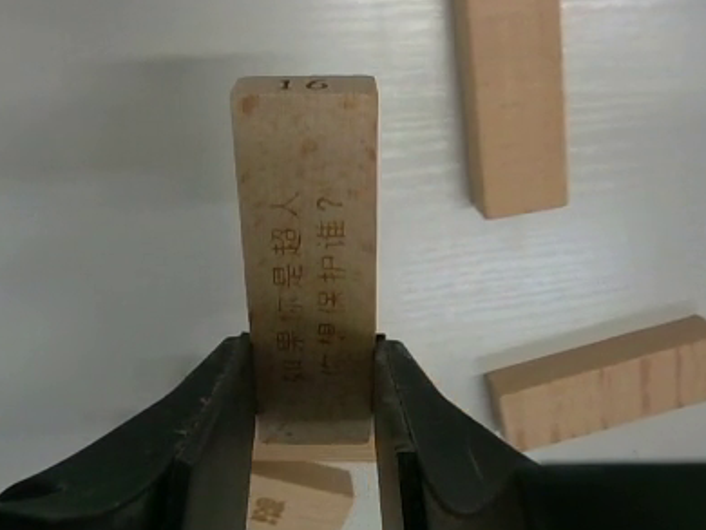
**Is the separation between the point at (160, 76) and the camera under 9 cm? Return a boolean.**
False

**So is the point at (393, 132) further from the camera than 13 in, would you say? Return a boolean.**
False

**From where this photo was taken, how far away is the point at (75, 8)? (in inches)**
7 in

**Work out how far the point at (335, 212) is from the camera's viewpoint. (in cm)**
13 cm

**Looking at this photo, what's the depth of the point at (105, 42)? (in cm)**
19 cm

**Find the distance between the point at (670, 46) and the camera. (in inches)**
8 in

